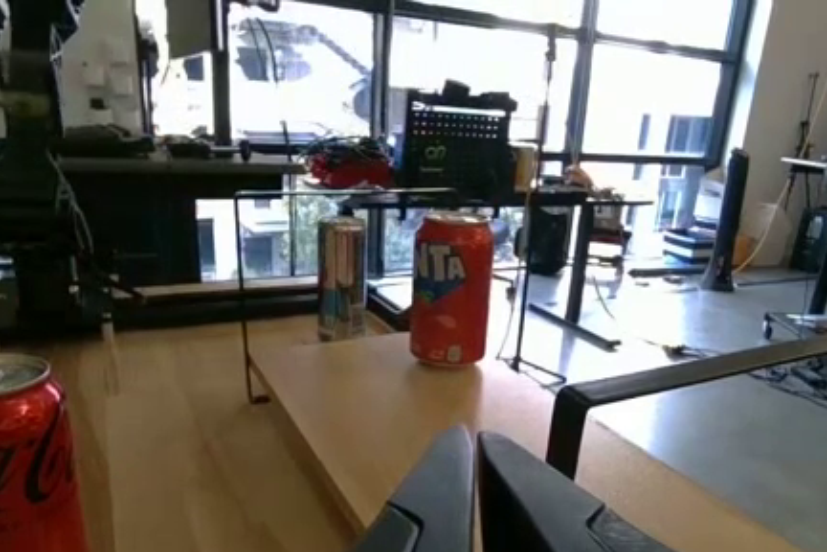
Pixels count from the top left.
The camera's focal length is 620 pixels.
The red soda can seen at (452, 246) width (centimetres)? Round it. 6 cm
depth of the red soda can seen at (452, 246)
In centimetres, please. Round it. 48 cm
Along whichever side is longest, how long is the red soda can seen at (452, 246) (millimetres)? 121 mm
